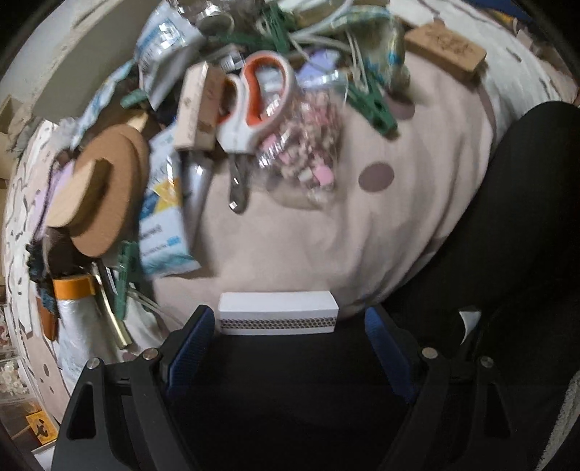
How much does the white box @ (305, 311) measure along its longest side?
2.4 inches
If I drew a straight line from the round cork coaster @ (111, 210) to the white box @ (305, 311), how long would it be?
5.4 inches
